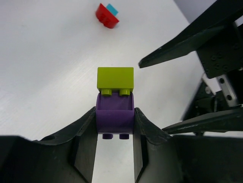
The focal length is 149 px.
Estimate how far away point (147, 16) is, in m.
0.477
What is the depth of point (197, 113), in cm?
51.4
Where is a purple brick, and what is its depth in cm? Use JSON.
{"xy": [113, 120], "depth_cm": 12.0}
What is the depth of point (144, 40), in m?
0.458
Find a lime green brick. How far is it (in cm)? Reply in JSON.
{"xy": [115, 79], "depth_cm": 12.5}
